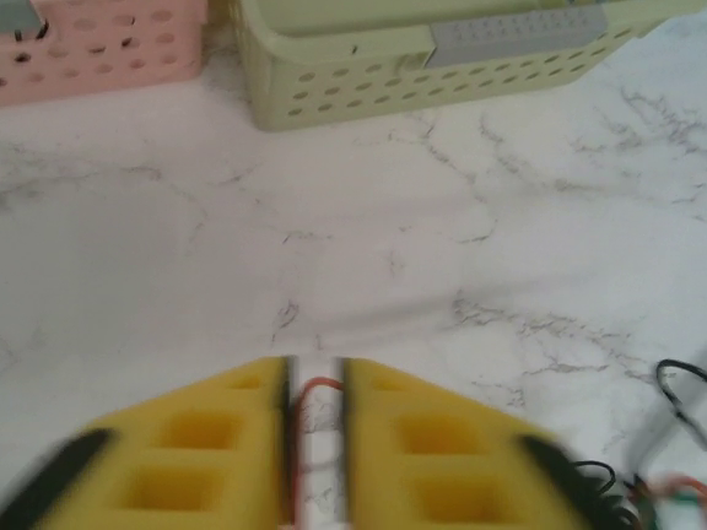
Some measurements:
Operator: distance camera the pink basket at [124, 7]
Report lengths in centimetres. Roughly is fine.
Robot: 18 cm.
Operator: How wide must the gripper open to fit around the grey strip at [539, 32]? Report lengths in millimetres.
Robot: 15 mm.
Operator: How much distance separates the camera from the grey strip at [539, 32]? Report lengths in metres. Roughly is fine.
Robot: 0.18 m.
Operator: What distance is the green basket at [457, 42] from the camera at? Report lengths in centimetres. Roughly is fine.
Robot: 18 cm.
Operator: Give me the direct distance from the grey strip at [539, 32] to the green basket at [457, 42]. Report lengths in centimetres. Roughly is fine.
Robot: 4 cm.
